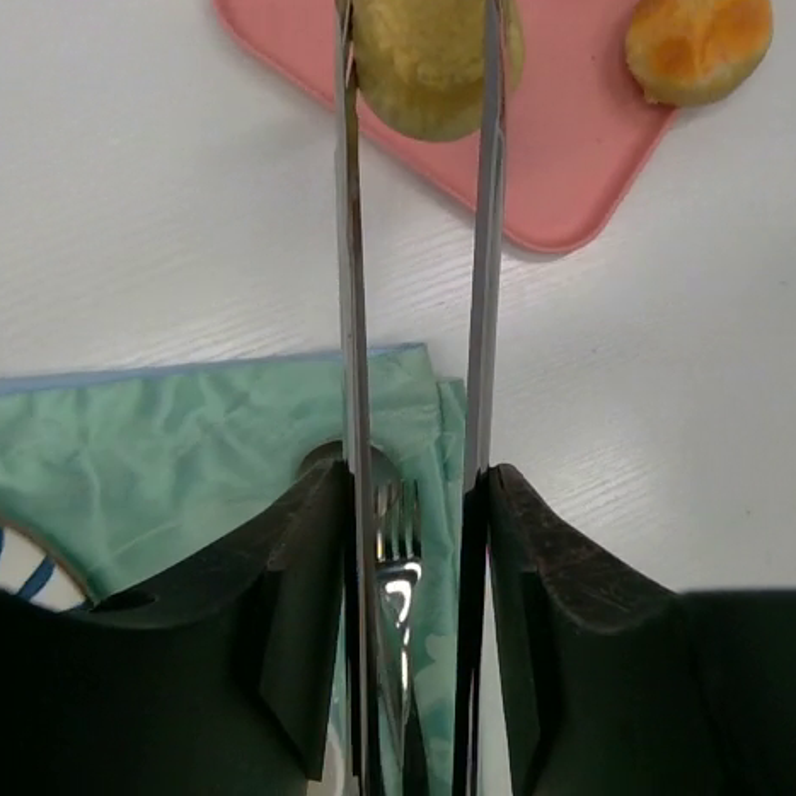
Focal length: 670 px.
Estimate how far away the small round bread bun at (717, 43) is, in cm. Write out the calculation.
Actual span ≈ 6.4 cm
Opposite edges: (626, 43), (769, 43)
Span in pixels = 769 - 626 = 143 px
Distance = focal length · actual span / span in pixels = 670 · 6.4 / 143 = 30.0 cm
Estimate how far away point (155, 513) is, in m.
0.307
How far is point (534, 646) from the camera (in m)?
0.077
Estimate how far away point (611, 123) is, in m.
0.339
